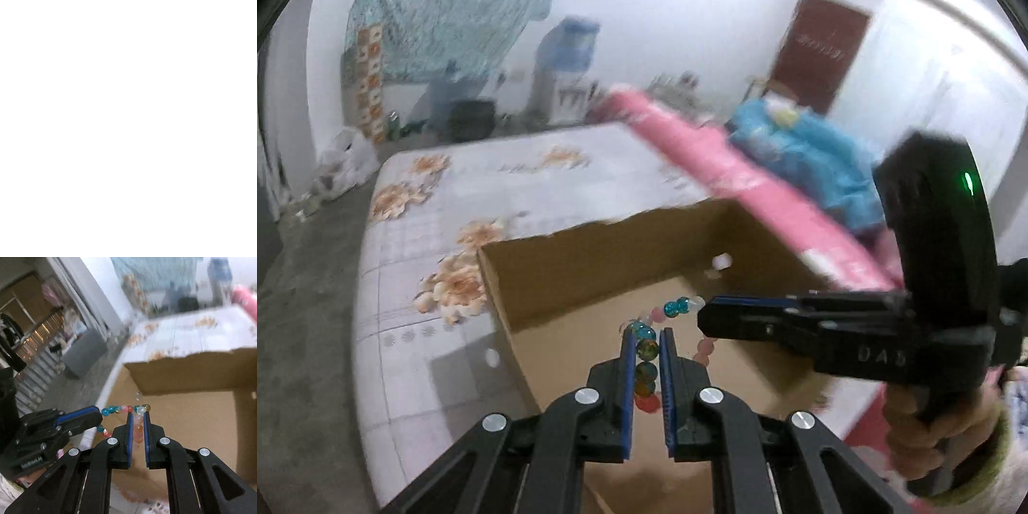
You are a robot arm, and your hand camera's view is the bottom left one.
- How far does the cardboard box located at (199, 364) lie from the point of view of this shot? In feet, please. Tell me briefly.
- The depth is 0.6 ft.
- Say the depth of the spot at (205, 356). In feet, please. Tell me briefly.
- 0.5 ft, roughly.
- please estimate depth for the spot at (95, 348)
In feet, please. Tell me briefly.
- Estimated at 5.1 ft.
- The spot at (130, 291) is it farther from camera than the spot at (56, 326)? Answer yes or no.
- No
